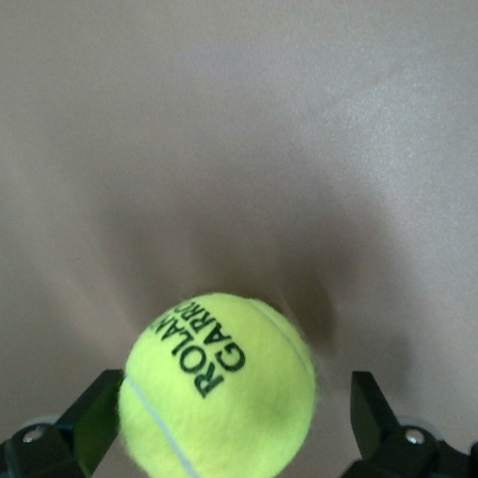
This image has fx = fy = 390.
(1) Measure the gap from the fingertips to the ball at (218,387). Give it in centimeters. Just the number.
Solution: 5.2
